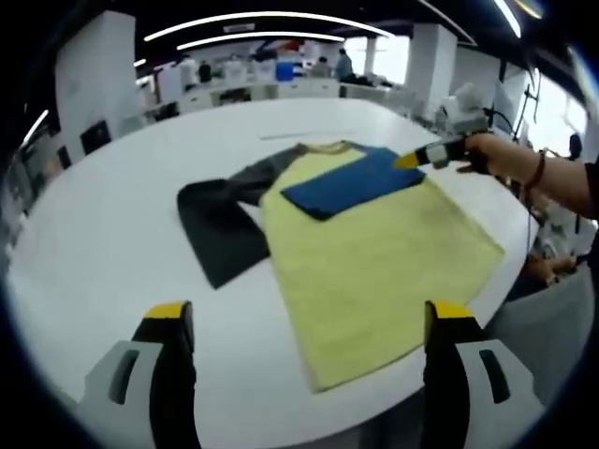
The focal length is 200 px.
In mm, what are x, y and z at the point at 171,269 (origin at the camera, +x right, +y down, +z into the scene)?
(-172, 61, 205)

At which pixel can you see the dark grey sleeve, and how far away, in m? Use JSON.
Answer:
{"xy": [220, 224], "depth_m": 0.252}

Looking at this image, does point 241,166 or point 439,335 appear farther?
point 241,166

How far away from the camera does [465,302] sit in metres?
0.176

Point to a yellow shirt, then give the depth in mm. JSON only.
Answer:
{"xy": [374, 253], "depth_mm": 233}

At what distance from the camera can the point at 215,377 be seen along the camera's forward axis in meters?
0.124

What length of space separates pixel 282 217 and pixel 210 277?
12.5 cm

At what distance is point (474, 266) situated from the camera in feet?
0.699

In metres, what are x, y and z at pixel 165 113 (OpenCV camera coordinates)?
(-1.679, -1.282, 1.642)

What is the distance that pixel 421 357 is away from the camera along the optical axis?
5.46 inches

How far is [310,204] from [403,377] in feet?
0.822

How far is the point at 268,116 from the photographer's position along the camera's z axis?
0.645 m

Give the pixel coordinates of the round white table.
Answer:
(112, 215)

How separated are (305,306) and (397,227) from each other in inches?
6.73

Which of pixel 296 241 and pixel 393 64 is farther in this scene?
pixel 393 64

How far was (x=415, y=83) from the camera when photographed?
307.9 cm

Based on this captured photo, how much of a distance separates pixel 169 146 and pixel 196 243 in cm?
47.7

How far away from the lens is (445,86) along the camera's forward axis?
8.397ft

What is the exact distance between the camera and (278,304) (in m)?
0.187

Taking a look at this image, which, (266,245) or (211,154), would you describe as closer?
(266,245)
